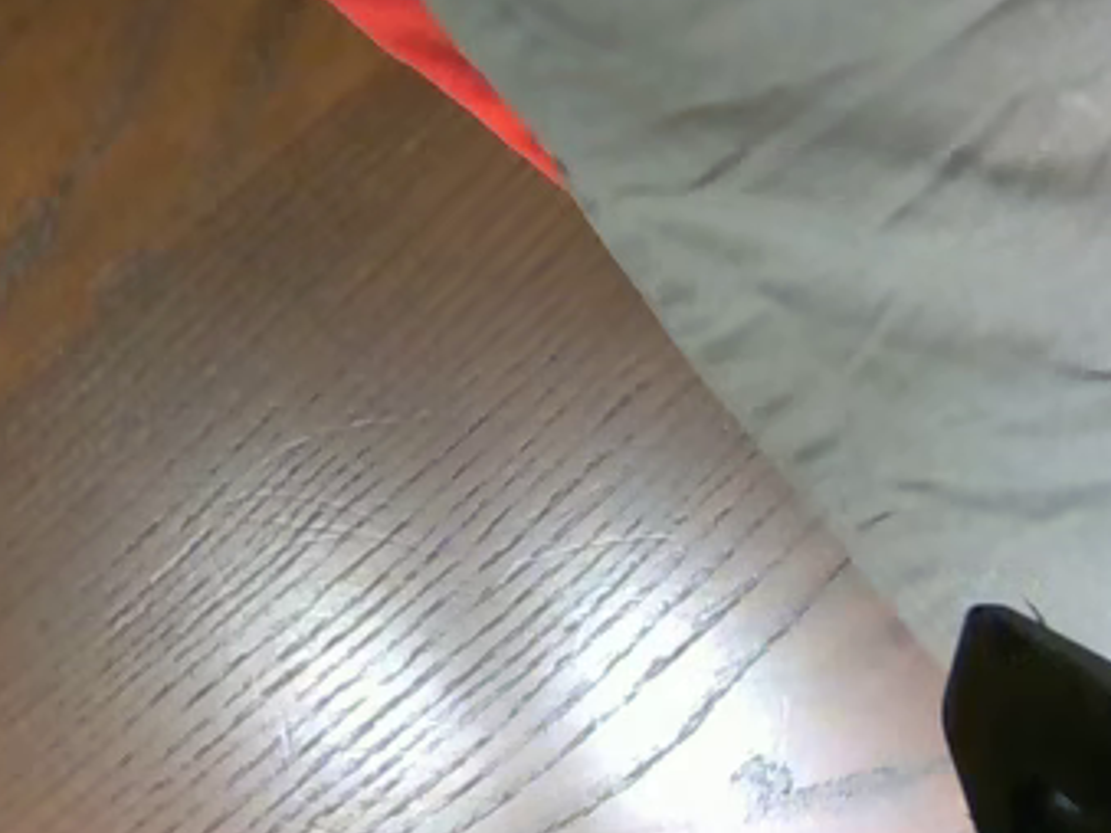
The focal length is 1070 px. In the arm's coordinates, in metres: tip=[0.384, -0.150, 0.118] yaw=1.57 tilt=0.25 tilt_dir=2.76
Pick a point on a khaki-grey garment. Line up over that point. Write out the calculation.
Khaki-grey garment: at (961, 14)
Going straight down, the gripper lands at: (361, 362)
Gap right in the picture ≈ 0.109 m
Gap up in the picture ≈ 0.068 m
Picture right, in the arm's axes = (cos(yaw), sin(yaw)) = (cos(1.57), sin(1.57)) = (0.001, 1.000)
Picture up, in the arm's axes = (-sin(yaw), cos(yaw)) = (-1.000, 0.001)
Move = gap right × picture right + gap up × picture up = 0.109 × (0.001, 1.000) + 0.068 × (-1.000, 0.001) = (-0.068, 0.109) m
Target = tip + move = (0.384, -0.150) + (-0.068, 0.109) = (0.316, -0.041) m
Distance to move = √((-0.068)² + 0.109²) = 0.128 m
Already lined up (within 0.02 m)? 0.128 ≥ 0.02, so no
